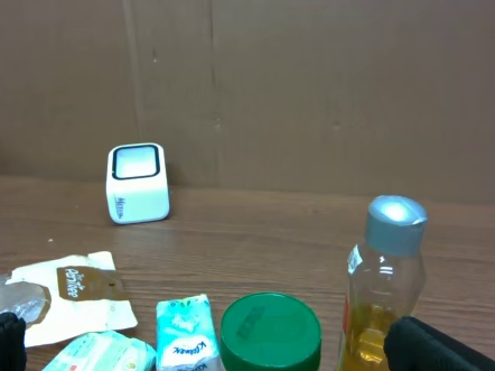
Along the camera's depth axis, the packet @ column 188, row 352 relative to the rounded white scanner @ column 136, row 185 is closer.
With the camera unmoved, the horizontal direction the rounded white scanner @ column 136, row 185 must move in to be centred is right.
Sliding the rounded white scanner @ column 136, row 185 over to the packet @ column 188, row 352 would move it in the image in this vertical direction: down.
